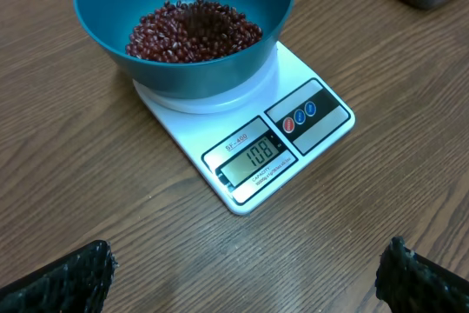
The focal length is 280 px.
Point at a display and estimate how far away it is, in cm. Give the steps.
Pixel: (260, 151)
Opposite edges: (227, 178), (271, 143)
Apparent size = sqrt((271 - 227)**2 + (178 - 143)**2) = 56 px
Physical size ~ 5.0 cm
Distance = focal length * physical size / apparent size = 280 * 5.0 / 56 = 25.0 cm
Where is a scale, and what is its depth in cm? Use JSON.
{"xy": [251, 133], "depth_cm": 25.4}
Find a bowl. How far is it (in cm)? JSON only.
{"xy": [187, 81], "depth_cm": 20.0}
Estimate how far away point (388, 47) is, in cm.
33.4
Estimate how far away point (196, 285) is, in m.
0.220
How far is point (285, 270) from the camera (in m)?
0.226
